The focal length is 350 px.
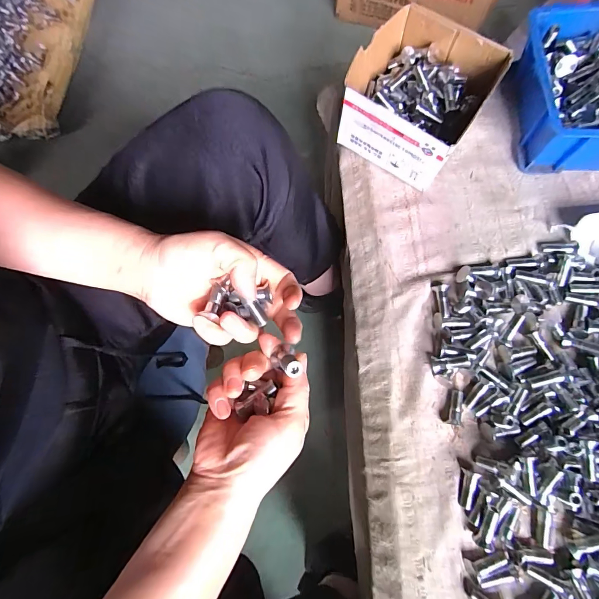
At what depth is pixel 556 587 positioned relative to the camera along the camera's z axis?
1.029 feet

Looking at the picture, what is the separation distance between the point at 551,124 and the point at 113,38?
3.511 feet

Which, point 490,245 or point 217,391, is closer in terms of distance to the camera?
point 217,391

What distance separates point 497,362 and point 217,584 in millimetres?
322

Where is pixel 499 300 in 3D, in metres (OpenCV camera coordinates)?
(0.221, 0.002, 0.390)

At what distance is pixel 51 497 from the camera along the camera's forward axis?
309mm

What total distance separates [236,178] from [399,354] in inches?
9.36

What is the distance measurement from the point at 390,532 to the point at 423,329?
0.664 ft

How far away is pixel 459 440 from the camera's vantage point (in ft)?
1.164

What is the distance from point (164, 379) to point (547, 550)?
0.469 meters

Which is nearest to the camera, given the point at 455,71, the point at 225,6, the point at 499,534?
the point at 499,534

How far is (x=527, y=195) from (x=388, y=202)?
0.170 metres

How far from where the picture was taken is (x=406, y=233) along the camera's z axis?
41.0 centimetres

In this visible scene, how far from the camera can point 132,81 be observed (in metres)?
0.896

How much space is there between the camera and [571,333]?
0.371 meters

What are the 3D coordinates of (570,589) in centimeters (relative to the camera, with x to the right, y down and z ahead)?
(24.0, 25.7, 31.2)

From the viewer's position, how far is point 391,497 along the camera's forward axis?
345mm

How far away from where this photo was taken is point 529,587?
1.057 feet

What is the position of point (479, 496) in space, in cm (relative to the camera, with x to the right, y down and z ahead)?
(16.9, 18.5, 33.1)

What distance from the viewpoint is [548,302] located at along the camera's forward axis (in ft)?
1.266

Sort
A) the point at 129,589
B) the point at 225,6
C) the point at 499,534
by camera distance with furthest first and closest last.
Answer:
the point at 225,6, the point at 499,534, the point at 129,589

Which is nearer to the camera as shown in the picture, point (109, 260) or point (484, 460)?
point (109, 260)

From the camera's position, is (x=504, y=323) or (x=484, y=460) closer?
(x=484, y=460)
